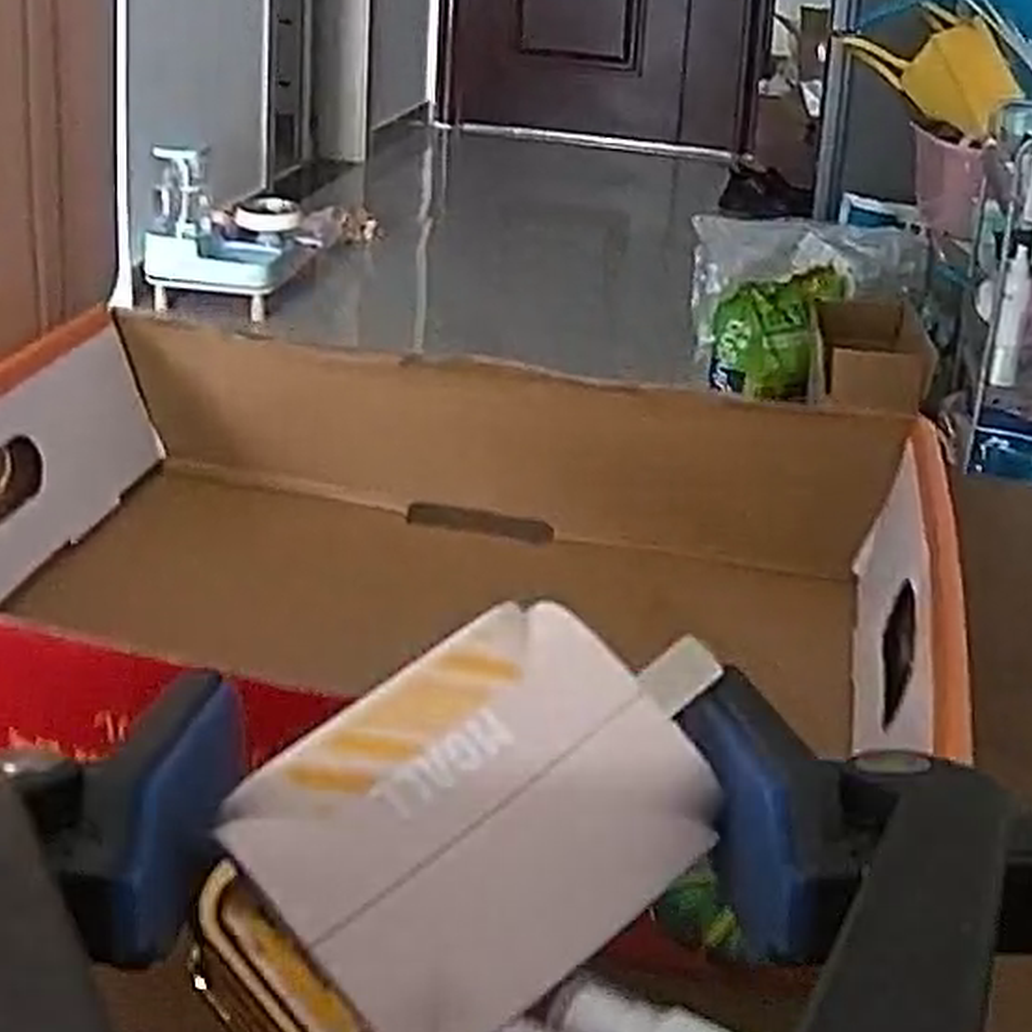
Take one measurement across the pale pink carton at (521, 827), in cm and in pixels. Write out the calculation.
Physical size: about 3.0 cm
Edge pixels: (402, 670), (605, 938)
Apparent size = sqrt((605 - 402)^2 + (938 - 670)^2) = 336 px
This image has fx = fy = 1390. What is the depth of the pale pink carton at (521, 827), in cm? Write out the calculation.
Distance = focal length * physical size / apparent size = 1390 * 3.0 / 336 = 12.4 cm
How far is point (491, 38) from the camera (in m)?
4.879
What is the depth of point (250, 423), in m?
0.558
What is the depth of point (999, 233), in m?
2.063
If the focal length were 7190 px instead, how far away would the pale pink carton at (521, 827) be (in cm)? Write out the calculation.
Distance = focal length * physical size / apparent size = 7190 * 3.0 / 336 = 64.2 cm
